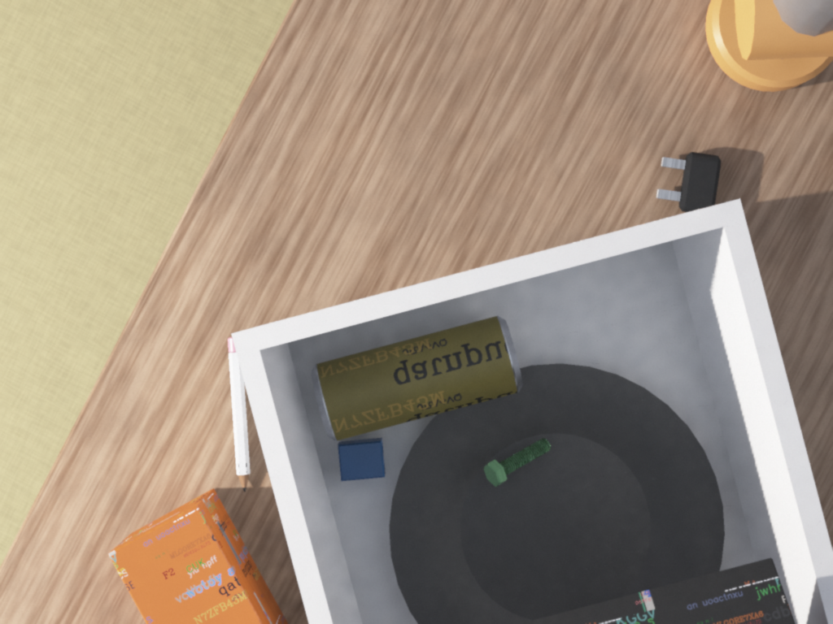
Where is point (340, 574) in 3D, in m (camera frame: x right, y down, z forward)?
(-0.049, 0.171, 1.187)

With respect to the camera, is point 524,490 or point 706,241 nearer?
point 706,241

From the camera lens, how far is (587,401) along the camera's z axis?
124.8 cm

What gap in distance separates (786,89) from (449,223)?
24.8cm

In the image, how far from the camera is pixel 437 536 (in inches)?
49.28

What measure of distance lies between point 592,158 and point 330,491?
29.3 centimetres

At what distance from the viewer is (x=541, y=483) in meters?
1.257

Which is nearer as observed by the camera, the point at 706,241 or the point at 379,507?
the point at 706,241

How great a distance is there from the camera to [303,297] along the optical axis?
126.2 cm

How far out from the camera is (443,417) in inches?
48.95

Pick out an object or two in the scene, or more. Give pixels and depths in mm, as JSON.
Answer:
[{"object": "block", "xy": [361, 459], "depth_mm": 1233}, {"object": "pencil", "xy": [239, 416], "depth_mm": 1254}]

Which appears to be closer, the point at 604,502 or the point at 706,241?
the point at 706,241

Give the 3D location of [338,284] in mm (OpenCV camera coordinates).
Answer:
(-54, -19, 1262)

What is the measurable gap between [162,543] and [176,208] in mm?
1077

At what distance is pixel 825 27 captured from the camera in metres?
1.105

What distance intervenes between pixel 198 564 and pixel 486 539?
8.20 inches

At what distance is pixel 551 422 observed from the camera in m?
1.253

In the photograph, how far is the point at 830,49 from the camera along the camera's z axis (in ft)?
3.736
